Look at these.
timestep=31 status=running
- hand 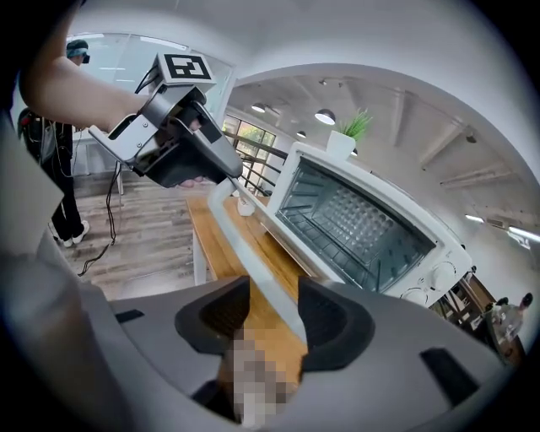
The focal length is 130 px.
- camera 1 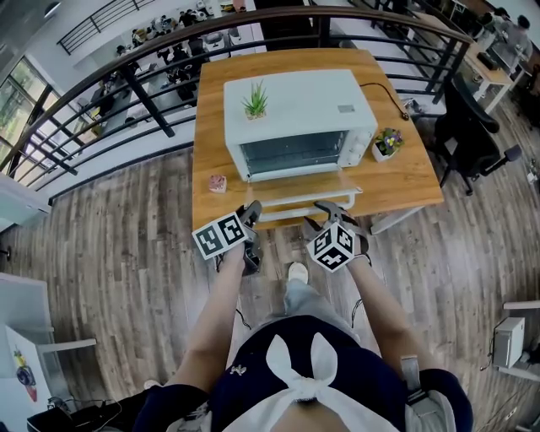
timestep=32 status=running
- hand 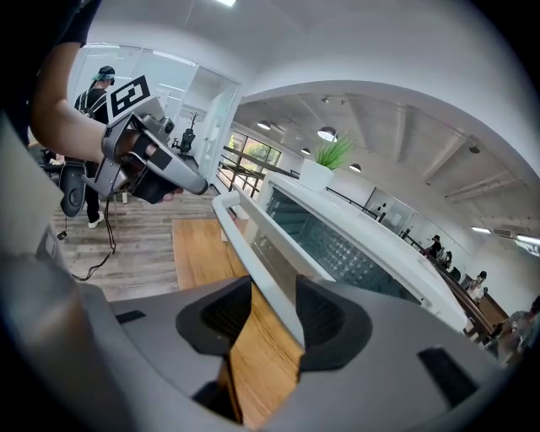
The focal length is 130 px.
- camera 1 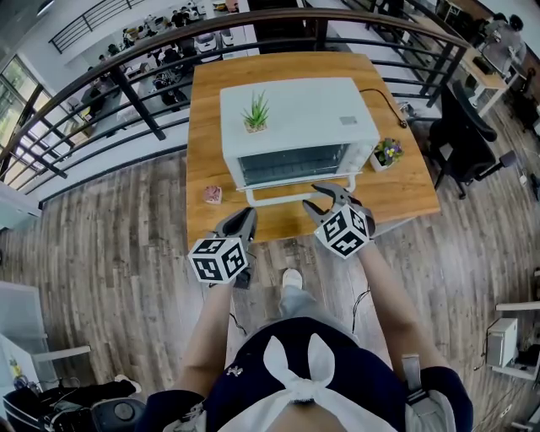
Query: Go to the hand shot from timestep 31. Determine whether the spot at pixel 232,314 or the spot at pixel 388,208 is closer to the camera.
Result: The spot at pixel 232,314.
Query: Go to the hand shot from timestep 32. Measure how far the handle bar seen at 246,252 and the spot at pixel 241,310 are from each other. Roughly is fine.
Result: 0.06 metres.
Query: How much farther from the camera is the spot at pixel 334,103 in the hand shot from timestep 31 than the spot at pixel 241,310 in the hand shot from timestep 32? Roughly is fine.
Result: 3.03 metres.
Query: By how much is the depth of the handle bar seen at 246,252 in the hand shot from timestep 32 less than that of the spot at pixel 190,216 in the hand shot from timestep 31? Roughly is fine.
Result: 0.20 metres.
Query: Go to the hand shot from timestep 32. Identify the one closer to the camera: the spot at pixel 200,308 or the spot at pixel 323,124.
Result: The spot at pixel 200,308.
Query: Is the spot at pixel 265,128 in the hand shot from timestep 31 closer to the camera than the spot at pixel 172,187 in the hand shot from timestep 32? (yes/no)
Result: No.
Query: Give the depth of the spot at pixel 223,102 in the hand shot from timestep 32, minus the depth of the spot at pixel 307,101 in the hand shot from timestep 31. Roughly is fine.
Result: -1.18 metres.
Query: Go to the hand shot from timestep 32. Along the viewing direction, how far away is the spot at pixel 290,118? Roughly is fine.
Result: 4.28 metres.
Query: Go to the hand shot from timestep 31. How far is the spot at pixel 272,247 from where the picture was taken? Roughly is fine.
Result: 0.35 metres.
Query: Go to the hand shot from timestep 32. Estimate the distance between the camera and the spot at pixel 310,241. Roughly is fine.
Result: 0.48 metres.
